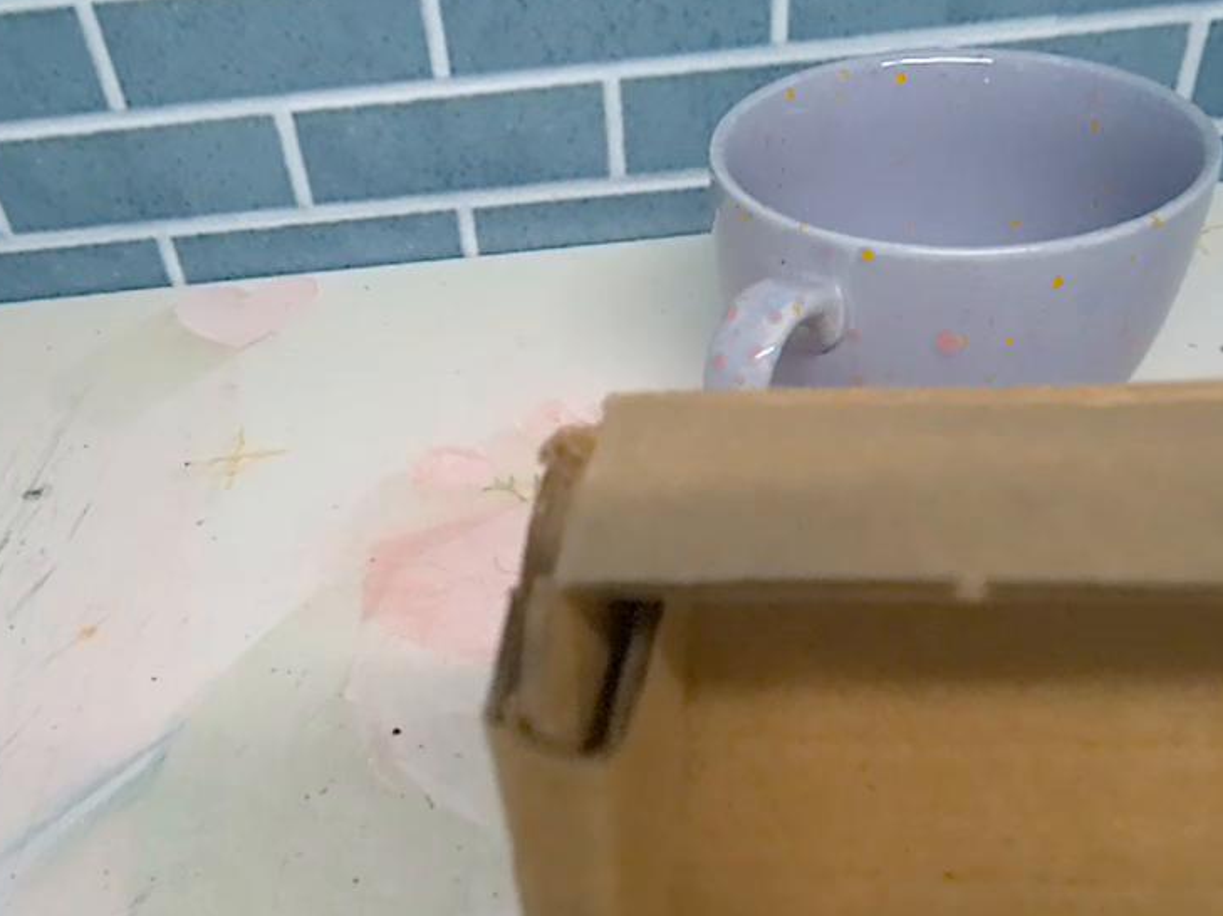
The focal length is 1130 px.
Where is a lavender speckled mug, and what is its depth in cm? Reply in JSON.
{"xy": [955, 205], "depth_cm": 33.2}
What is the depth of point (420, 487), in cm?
33.0
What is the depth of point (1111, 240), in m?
0.23
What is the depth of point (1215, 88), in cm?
43.6
